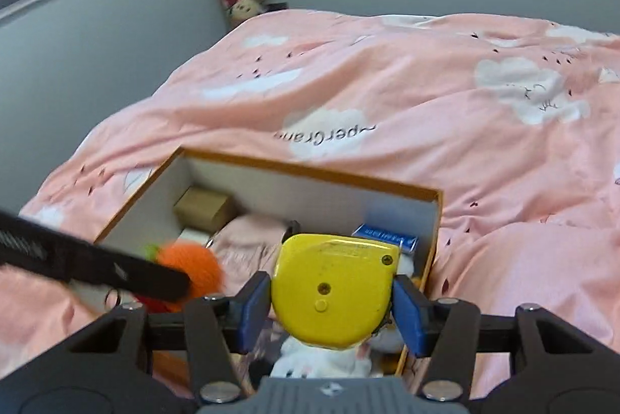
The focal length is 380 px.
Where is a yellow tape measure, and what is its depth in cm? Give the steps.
Position in the image: (334, 289)
Edge pixels: (321, 346), (342, 236)
Size in pixels = √((342 - 321)² + (346 - 236)²) = 112 px
Actual size ≈ 4.4 cm
Depth = focal length · actual size / size in pixels = 380 · 4.4 / 112 = 14.9 cm
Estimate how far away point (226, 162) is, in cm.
39.2
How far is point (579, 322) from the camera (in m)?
0.201
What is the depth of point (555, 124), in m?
0.507
